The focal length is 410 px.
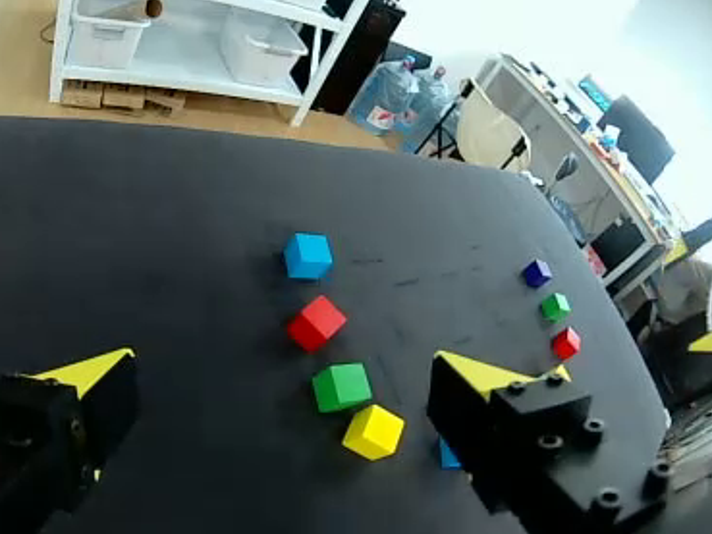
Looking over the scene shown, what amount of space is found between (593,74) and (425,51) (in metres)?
1.460

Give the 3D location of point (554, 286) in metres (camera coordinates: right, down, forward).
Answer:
(0.345, 0.043, 0.644)

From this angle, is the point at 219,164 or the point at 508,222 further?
the point at 508,222

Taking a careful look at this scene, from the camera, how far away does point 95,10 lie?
1017mm

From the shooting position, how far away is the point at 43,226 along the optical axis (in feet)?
0.809

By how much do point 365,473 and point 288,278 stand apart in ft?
0.598

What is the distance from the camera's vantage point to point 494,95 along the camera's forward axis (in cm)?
281.5

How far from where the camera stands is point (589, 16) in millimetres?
2327

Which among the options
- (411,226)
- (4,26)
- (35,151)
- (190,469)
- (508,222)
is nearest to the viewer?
(190,469)

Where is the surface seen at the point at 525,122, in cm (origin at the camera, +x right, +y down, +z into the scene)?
(139.0, -107.7, 288.5)

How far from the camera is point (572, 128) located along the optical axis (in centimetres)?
202.9

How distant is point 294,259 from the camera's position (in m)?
0.352

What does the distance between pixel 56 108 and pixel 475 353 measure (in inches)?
61.24

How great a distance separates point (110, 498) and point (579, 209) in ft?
10.264

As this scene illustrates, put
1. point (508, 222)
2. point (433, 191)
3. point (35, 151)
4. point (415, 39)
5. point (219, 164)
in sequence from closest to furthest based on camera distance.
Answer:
point (35, 151) < point (219, 164) < point (433, 191) < point (508, 222) < point (415, 39)

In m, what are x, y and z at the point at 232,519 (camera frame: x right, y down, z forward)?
(-0.070, 0.168, 0.219)

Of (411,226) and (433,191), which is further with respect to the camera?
(433,191)

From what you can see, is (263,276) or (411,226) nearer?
(263,276)

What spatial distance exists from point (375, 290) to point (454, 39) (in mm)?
2435

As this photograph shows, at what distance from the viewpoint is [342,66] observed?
181.6 cm

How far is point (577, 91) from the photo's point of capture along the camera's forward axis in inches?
89.60

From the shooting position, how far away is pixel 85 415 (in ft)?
0.233

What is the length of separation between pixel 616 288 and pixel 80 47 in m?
3.208
